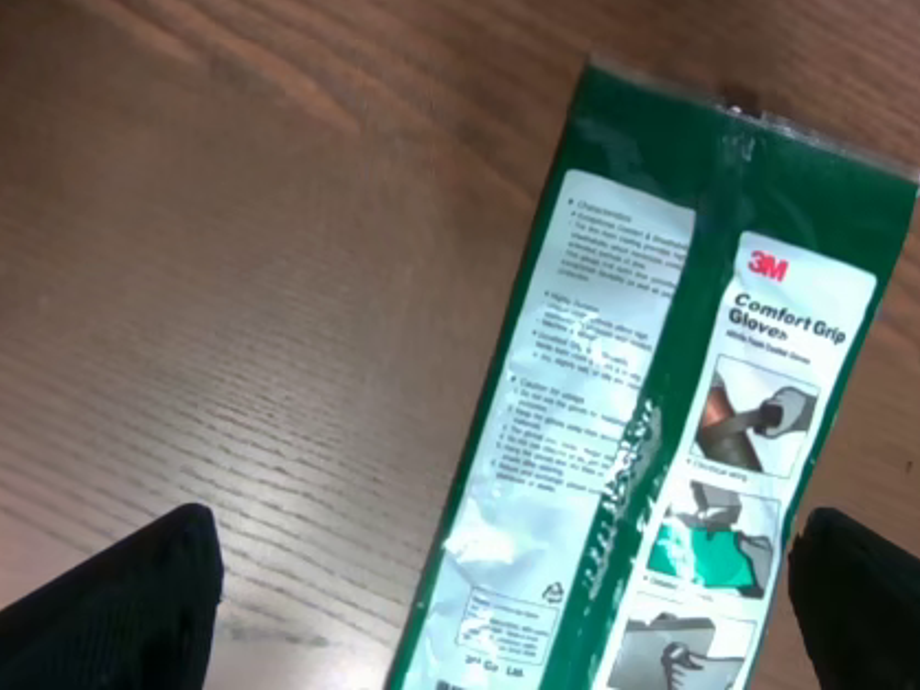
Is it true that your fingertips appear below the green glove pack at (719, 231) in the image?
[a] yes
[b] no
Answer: [a]
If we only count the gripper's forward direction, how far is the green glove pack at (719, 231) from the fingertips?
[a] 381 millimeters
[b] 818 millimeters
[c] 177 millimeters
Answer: [c]
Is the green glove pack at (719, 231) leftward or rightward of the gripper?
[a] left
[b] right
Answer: [b]
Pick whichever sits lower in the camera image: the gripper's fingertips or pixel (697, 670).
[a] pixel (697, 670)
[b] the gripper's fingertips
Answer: [a]
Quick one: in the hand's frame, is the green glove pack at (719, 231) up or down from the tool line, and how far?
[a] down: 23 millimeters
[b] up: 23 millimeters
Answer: [a]
